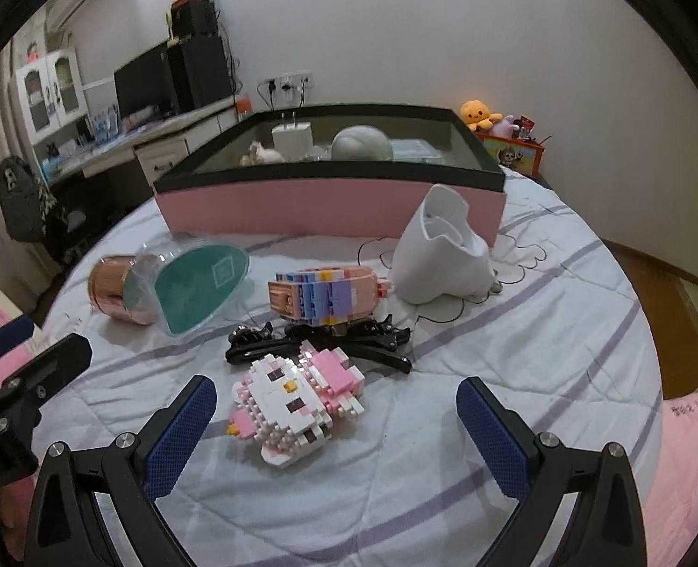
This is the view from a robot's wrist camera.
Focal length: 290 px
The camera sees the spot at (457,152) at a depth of 0.29 metres.
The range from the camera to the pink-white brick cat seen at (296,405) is 0.10 metres.
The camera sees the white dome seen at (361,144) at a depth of 0.18 metres.
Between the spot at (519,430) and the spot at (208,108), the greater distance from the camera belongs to the spot at (208,108).
